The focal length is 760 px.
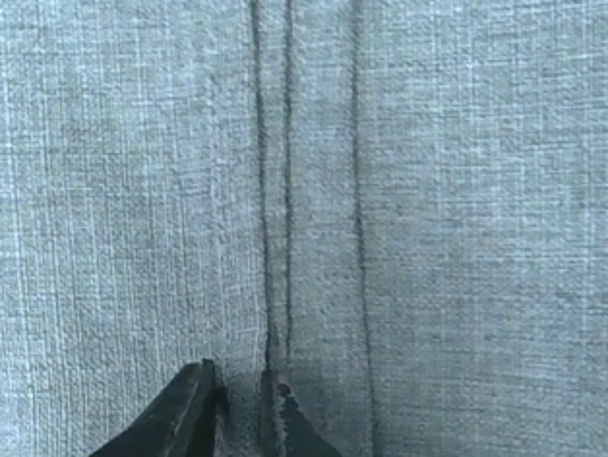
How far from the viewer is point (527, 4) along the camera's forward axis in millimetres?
135

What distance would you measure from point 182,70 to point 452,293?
0.067m

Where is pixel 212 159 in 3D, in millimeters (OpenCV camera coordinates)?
(-18, -13, 146)

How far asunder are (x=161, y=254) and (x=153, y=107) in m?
0.029

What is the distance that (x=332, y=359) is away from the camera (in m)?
0.148

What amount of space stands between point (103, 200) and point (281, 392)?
53 mm

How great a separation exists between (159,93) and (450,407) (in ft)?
0.271

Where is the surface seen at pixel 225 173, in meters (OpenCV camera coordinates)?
(-0.015, -0.011, 0.146)

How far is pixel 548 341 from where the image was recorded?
139 millimetres

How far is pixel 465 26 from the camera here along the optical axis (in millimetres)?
138

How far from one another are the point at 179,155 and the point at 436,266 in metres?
0.054

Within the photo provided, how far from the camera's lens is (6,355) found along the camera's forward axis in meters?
0.151

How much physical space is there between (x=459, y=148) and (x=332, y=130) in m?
0.024

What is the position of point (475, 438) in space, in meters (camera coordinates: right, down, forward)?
(0.033, 0.041, 0.145)

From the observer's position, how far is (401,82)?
0.464 ft

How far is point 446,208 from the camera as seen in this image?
142 millimetres

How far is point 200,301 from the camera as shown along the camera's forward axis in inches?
5.86

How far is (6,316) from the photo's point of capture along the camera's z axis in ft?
0.493
